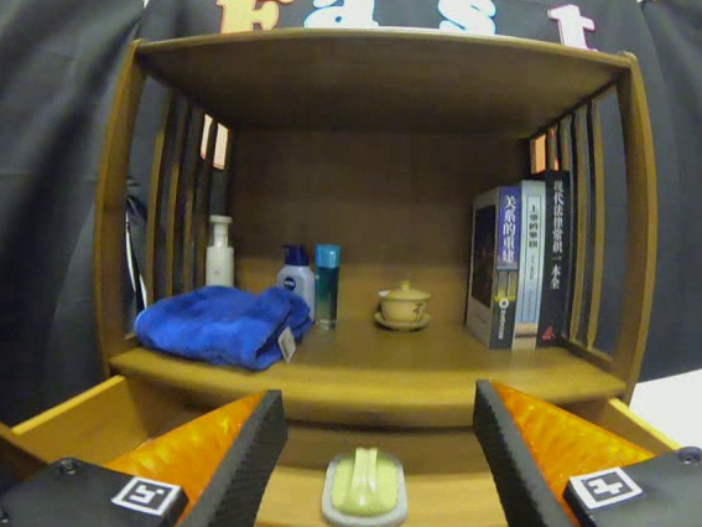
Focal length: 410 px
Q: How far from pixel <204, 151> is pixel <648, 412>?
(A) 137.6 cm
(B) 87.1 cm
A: (B) 87.1 cm
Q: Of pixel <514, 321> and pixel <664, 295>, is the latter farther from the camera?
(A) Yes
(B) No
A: (A) Yes
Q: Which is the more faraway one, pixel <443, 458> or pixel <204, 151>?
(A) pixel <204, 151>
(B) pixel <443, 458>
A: (A) pixel <204, 151>
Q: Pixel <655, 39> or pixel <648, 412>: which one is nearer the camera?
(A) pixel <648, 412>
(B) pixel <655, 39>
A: (A) pixel <648, 412>
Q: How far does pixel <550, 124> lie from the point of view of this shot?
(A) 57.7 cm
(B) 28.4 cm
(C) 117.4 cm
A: (A) 57.7 cm
